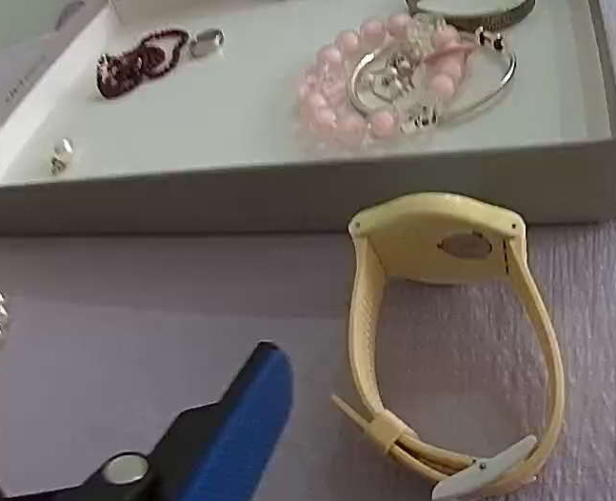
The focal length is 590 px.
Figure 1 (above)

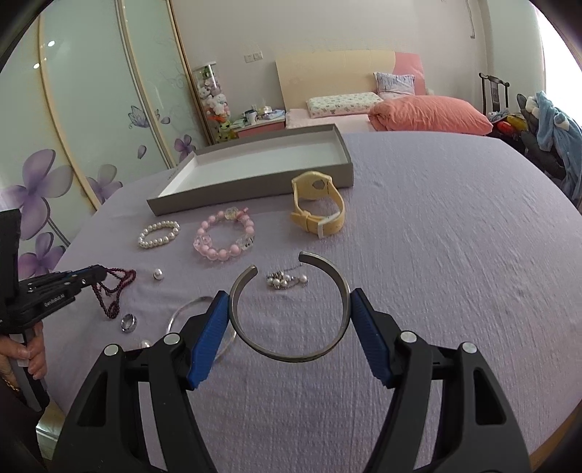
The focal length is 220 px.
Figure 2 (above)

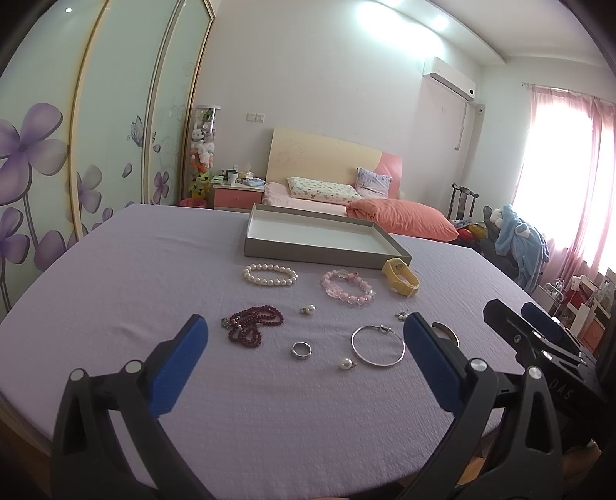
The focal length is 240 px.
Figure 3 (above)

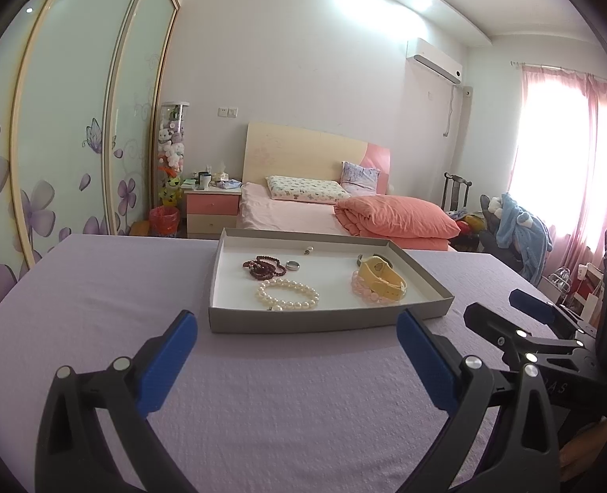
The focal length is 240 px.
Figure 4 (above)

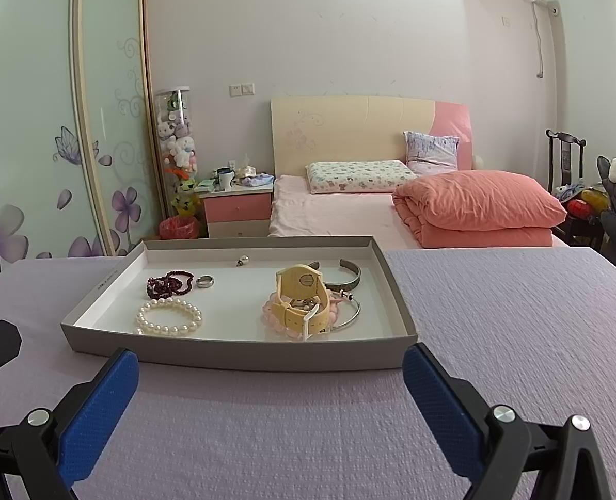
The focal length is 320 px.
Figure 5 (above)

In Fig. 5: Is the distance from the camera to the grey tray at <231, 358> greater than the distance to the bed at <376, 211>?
No.
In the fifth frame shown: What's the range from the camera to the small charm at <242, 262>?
Approximately 412 mm.
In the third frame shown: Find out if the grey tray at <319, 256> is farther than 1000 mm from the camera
No.
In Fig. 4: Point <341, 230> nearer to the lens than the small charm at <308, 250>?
No.
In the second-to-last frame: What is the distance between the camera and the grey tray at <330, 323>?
I'd say 253 mm.
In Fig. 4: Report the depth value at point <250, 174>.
Its depth is about 2063 mm.
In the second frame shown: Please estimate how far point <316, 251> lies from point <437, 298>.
Somewhere around 120 mm.
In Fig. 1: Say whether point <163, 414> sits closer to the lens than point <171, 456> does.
No.
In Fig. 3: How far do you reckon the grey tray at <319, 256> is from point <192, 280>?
216 mm or so.
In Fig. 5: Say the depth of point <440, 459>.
Roughly 164 mm.
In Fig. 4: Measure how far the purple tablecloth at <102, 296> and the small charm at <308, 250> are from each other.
My estimate is 337 mm.
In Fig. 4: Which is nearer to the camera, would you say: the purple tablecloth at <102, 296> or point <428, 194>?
It's the purple tablecloth at <102, 296>.
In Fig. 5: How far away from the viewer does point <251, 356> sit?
I'd estimate 234 mm.
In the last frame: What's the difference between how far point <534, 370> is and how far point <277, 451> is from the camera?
That's about 43 mm.
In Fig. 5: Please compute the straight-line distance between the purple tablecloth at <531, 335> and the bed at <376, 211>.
Straight line: 1313 mm.
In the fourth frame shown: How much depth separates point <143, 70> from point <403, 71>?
Just about 882 mm.
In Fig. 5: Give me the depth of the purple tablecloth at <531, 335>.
265 mm.
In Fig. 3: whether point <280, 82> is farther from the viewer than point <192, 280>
Yes.
